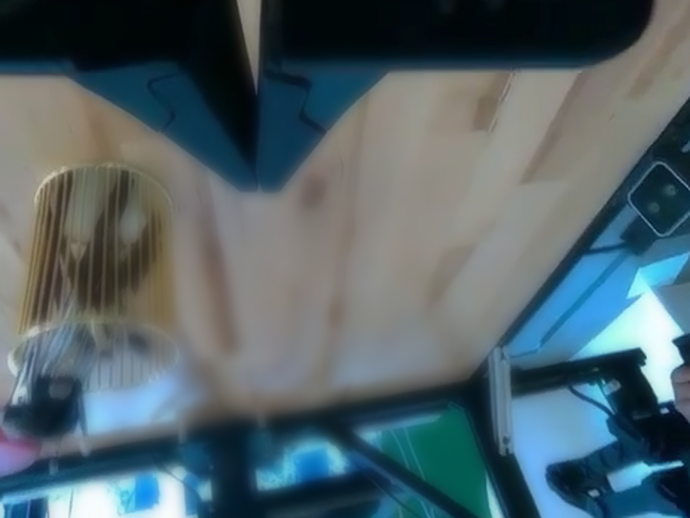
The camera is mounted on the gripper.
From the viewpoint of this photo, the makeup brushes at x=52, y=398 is 224mm away.
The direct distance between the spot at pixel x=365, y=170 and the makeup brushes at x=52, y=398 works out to 222mm.
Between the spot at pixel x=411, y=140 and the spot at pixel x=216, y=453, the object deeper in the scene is the spot at pixel x=216, y=453.
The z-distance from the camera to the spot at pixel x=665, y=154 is 368mm.
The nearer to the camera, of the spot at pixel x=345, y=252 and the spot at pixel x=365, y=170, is the spot at pixel x=365, y=170.
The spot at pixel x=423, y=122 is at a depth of 298mm.
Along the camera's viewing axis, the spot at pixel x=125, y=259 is 235mm out.
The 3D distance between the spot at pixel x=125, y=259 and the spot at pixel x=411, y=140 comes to 184mm.
